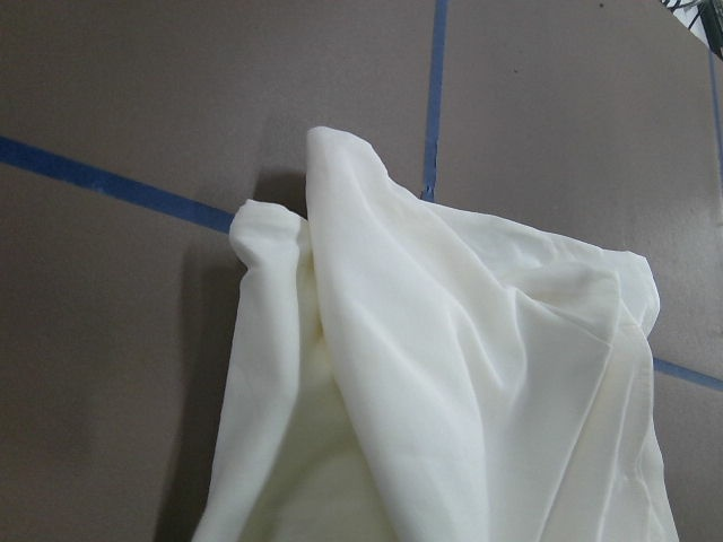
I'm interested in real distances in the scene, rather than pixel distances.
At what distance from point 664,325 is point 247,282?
0.367 m

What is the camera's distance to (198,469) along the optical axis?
0.680ft

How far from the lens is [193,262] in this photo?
0.222m

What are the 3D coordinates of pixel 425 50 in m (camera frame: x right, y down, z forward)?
(0.040, -0.143, 0.335)

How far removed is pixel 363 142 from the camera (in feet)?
0.874

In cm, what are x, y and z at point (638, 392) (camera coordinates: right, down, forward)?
(18.7, 8.0, 35.5)

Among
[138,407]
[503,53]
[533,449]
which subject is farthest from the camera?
[503,53]

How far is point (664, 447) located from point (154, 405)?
374 millimetres

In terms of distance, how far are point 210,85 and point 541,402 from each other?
0.782 ft

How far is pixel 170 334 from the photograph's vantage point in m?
0.211

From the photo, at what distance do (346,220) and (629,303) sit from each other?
0.249 metres

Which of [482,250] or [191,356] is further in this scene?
[482,250]

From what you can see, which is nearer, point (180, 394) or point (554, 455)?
point (180, 394)

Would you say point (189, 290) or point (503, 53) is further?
point (503, 53)

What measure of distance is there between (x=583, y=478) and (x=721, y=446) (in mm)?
230

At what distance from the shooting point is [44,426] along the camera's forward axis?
182 mm

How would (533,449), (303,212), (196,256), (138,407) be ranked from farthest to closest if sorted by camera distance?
(533,449) → (303,212) → (196,256) → (138,407)

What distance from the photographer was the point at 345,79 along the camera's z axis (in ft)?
0.958

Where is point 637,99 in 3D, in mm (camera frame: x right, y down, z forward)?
(257, -163, 490)

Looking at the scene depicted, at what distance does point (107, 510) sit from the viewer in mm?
187

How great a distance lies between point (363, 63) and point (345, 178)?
0.307 ft

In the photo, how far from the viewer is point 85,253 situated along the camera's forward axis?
0.200 metres

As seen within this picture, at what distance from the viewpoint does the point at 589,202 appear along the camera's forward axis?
40.7 cm
